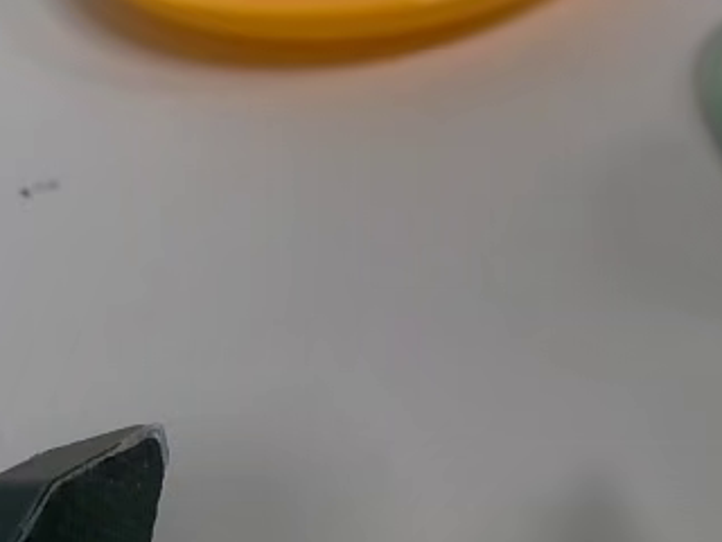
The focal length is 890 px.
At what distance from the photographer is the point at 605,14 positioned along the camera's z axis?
275 mm

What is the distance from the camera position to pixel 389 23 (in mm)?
258

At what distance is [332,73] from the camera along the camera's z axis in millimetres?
269

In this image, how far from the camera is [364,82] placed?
0.26m

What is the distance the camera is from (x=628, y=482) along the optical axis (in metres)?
0.15

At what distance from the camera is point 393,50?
271 mm

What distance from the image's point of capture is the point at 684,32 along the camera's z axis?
261 mm

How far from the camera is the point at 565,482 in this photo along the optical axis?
155mm

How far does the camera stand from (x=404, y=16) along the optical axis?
10.13 inches
